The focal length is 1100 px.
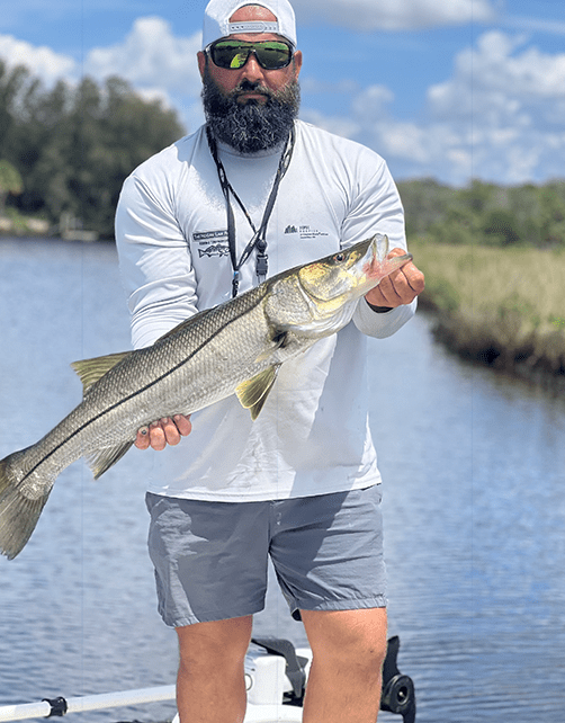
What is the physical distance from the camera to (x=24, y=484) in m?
2.92

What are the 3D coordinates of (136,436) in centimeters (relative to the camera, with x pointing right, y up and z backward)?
(-38, -20, -287)

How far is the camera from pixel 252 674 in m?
3.89

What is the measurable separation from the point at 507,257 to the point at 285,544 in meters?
22.3

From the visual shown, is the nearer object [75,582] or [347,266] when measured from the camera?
[347,266]

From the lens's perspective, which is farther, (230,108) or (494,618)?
(494,618)

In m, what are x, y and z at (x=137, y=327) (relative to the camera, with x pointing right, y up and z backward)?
(-0.41, 0.10, -3.08)

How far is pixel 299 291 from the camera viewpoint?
2.74m

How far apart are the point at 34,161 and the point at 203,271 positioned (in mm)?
62593

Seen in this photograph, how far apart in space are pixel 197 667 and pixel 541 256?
21441 millimetres

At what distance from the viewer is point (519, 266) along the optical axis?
21.3 m

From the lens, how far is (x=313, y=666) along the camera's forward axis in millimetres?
3129

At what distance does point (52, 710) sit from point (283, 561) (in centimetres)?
112

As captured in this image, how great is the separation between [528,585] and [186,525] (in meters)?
4.92

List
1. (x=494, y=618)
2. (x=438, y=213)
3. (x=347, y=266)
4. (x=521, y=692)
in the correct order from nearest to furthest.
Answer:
(x=347, y=266), (x=521, y=692), (x=494, y=618), (x=438, y=213)

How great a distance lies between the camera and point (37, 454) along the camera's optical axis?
9.54 feet

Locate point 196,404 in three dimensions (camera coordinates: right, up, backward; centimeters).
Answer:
(-22, -11, -286)

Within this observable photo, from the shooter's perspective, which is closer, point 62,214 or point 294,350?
point 294,350

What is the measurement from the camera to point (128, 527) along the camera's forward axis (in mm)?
8556

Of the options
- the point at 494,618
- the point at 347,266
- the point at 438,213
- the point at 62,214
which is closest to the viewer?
the point at 347,266

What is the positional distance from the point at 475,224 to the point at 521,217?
3.05 meters

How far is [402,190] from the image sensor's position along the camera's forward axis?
3572 centimetres

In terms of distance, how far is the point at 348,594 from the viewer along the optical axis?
3061 millimetres
